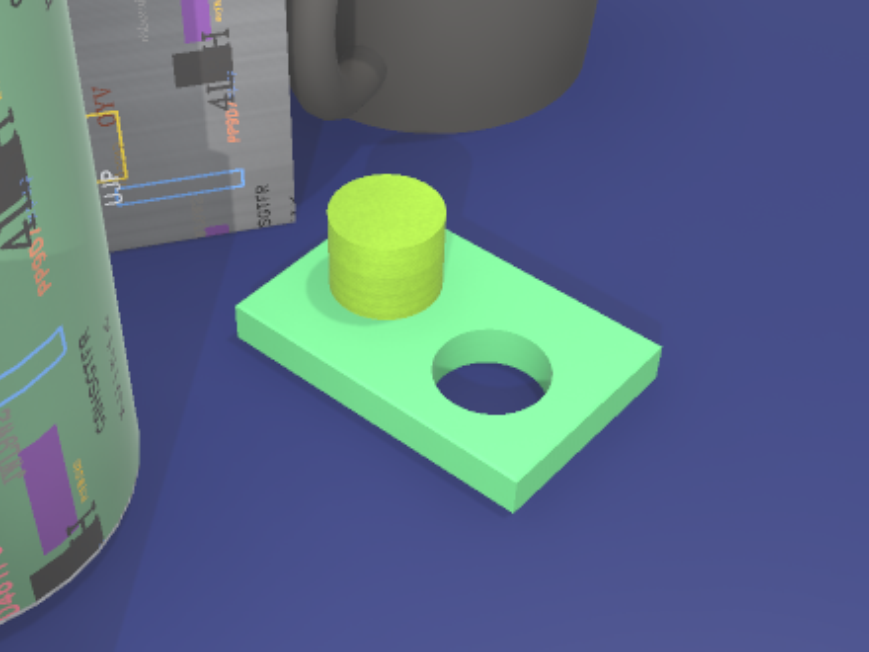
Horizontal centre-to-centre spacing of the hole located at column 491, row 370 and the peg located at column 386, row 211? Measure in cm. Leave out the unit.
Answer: 3.0
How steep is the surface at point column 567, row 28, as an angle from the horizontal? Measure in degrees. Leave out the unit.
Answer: 86
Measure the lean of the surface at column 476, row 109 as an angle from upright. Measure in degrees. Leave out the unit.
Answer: 5
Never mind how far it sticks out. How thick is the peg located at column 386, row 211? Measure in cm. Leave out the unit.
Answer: 2.1
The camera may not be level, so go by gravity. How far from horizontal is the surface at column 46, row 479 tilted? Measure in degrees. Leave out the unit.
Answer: 90
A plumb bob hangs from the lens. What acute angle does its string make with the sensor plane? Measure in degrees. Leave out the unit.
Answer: 43
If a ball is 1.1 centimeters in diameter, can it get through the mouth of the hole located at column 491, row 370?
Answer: Yep.
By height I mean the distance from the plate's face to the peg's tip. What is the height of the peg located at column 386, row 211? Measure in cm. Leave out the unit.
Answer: 1.6
